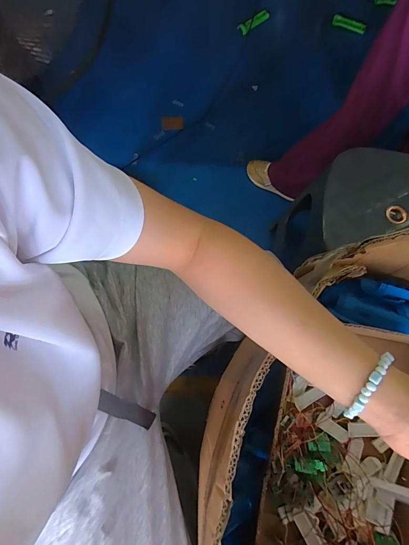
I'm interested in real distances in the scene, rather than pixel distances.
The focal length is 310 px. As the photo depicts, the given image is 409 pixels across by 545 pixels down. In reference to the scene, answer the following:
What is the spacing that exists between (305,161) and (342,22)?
2.597ft

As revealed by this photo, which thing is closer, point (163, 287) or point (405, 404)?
point (405, 404)

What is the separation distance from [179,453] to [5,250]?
2.805 ft

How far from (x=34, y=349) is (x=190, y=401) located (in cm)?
79.3

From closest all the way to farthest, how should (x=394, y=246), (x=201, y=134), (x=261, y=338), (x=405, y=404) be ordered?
(x=405, y=404) → (x=261, y=338) → (x=394, y=246) → (x=201, y=134)

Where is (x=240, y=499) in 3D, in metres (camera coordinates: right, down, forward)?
(0.056, 0.351, 0.478)

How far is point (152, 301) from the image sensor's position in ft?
1.612

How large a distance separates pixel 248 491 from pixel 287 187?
927 millimetres

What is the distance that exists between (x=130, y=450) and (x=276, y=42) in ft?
5.953

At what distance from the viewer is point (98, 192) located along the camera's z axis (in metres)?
0.209

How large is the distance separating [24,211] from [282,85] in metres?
2.004

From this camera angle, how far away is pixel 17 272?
0.587 ft

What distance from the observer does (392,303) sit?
1.817 feet

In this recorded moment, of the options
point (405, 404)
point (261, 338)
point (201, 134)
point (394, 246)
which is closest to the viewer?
point (405, 404)

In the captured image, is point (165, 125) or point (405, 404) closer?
point (405, 404)

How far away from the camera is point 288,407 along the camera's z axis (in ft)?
1.631

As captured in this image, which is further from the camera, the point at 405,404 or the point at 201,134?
the point at 201,134

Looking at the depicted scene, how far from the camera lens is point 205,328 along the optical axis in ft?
1.872

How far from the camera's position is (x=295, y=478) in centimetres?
48.9

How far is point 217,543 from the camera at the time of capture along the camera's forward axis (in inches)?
10.41

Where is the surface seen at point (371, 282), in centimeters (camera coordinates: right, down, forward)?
(30.6, 1.9, 56.4)

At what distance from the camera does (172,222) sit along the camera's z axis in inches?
11.47

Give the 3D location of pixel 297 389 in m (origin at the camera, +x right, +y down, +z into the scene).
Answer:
(0.149, 0.188, 0.496)
